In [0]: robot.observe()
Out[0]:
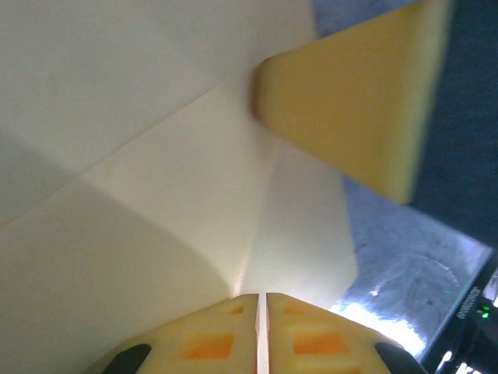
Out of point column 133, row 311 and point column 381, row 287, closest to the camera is point column 133, row 311.
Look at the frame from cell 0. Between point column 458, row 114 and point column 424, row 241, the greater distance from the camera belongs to point column 424, row 241.
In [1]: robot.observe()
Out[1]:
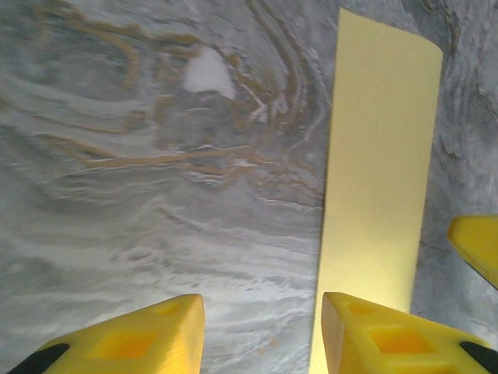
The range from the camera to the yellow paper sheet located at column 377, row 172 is 0.193 meters.
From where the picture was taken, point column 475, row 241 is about 0.184 meters away.
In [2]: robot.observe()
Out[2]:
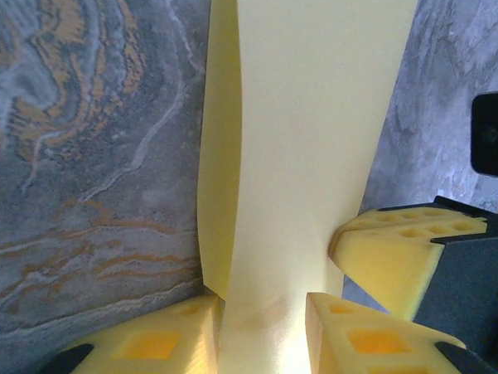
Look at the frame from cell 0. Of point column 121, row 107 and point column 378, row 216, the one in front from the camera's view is point column 121, row 107.
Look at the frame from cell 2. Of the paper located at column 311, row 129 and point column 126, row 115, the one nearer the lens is point column 126, row 115.
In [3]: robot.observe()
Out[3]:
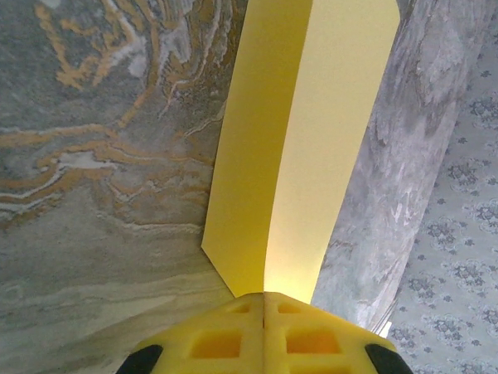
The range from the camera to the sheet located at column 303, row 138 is 0.096 meters.
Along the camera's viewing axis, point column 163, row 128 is 0.076 meters out.
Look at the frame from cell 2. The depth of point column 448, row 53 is 0.195 meters.
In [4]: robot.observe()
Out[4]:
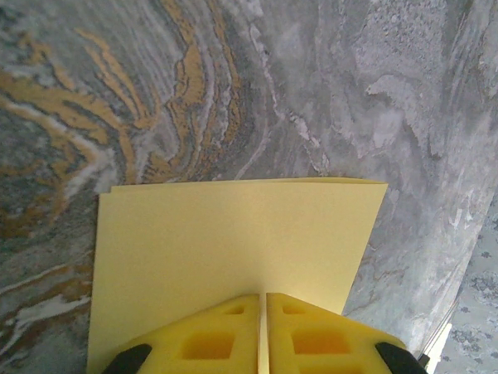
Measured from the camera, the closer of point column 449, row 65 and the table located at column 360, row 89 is the table located at column 360, row 89.
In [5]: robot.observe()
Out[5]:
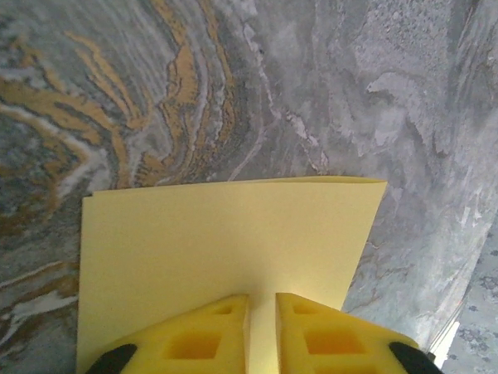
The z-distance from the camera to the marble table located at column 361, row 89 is 0.100 meters.
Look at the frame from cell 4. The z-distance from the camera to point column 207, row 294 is 0.077 meters.
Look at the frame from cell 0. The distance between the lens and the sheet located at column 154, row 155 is 0.067 meters.
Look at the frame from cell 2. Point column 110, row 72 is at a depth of 0.057 meters.
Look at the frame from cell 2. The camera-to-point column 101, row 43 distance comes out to 0.054 meters.
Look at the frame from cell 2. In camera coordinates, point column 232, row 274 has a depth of 0.097 meters.
